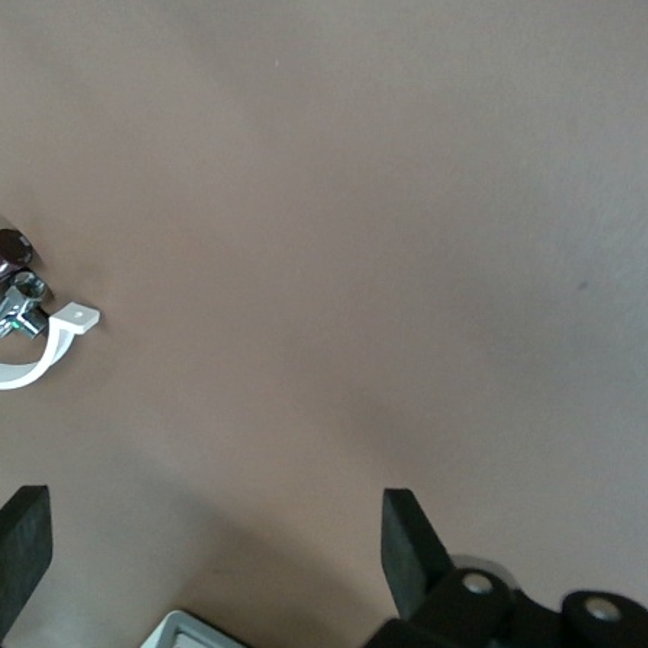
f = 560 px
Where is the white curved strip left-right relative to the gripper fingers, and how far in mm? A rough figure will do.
Left: 111 mm

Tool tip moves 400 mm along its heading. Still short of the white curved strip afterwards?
No

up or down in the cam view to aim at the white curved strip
Up

